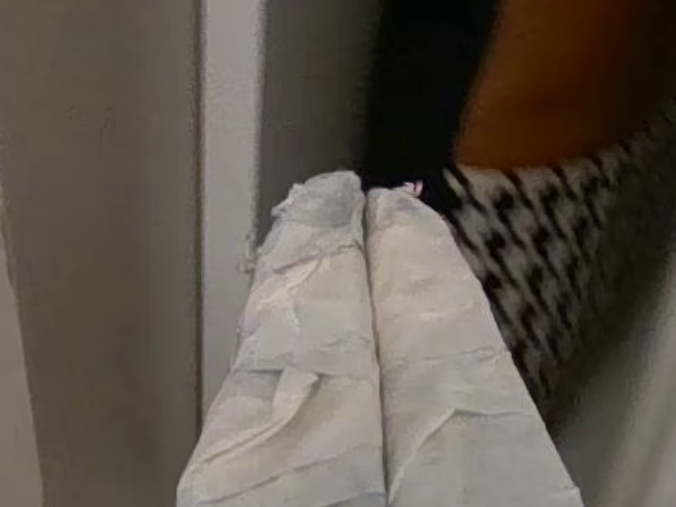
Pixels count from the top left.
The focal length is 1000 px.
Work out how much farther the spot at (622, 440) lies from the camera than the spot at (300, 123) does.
The camera's distance to the spot at (622, 440) is greater than its distance to the spot at (300, 123) by 0.207 m.
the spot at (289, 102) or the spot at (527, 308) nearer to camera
Depth-wise, of the spot at (289, 102) and the spot at (527, 308), the nearer is the spot at (289, 102).
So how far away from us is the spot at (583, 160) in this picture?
The z-distance from the camera to the spot at (583, 160) is 0.430 m.
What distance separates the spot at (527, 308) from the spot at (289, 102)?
A string stretched from the spot at (527, 308) to the spot at (289, 102) would measure 0.157 m.
